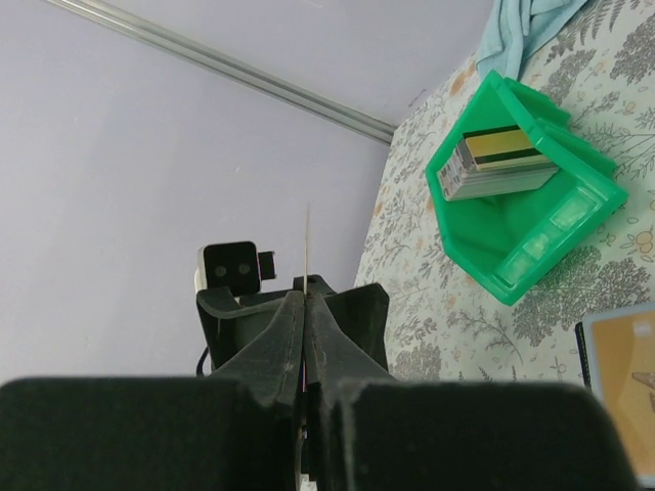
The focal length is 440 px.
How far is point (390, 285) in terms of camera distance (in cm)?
66.8

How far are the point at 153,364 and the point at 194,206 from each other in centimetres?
29.1

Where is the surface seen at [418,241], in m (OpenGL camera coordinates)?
(0.126, 0.005, -0.628)

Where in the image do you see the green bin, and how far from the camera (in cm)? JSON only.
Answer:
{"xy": [524, 267], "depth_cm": 34.5}

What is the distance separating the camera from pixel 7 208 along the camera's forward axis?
0.716 m

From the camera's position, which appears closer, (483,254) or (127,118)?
(483,254)

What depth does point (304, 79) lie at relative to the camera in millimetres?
874

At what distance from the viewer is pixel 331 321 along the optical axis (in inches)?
4.60

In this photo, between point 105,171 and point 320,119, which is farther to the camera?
point 320,119

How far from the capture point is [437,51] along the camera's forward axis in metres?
0.722

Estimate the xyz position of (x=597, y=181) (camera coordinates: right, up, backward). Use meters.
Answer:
(0.177, 0.042, -0.298)

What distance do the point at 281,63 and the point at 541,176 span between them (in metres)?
0.598

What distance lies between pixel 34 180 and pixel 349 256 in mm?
583

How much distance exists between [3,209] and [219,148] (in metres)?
0.383

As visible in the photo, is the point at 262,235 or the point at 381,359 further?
the point at 262,235

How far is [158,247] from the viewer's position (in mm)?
777

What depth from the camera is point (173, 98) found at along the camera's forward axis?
844 mm

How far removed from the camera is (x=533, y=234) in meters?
0.337
